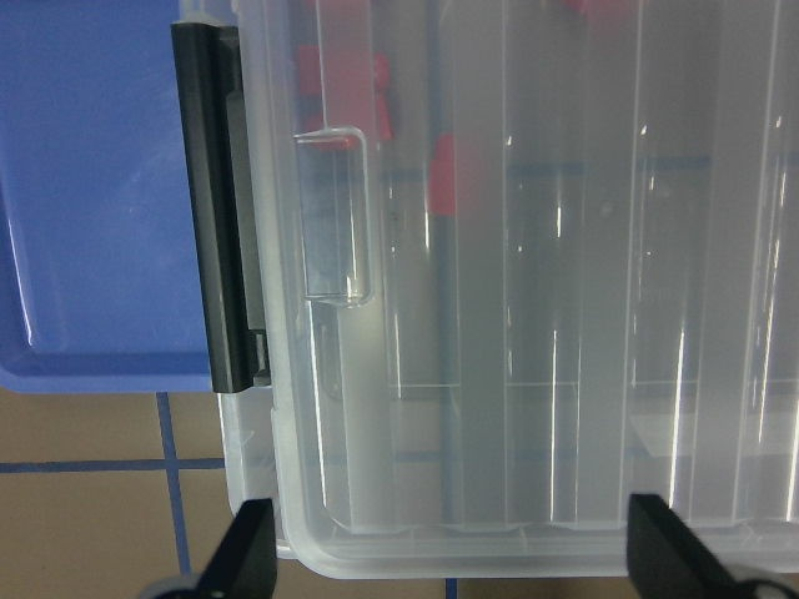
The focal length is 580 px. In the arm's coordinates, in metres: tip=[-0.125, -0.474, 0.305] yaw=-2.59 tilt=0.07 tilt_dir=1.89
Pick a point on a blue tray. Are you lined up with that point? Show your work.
Blue tray: pixel (101, 305)
Spot straight below the gripper: (426, 306)
Error right in the image ≈ -0.261 m
Error up in the image ≈ 0.007 m
Image right, in the arm's axes = (cos(yaw), sin(yaw)) = (cos(-2.59), sin(-2.59)) = (-0.852, -0.524)
Image up, in the arm's axes = (-sin(yaw), cos(yaw)) = (0.524, -0.852)
Move = error right * image right + error up * image up = -0.261 * (-0.852, -0.524) + 0.007 * (0.524, -0.852) = (0.226, 0.131) m
New position = tip + move = (-0.125, -0.474) + (0.226, 0.131) = (0.101, -0.343) m
Length of the move = sqrt(0.226^2 + 0.131^2) = 0.261 m
Lined up (within 0.02 m)? 0.261 >= 0.02, so no
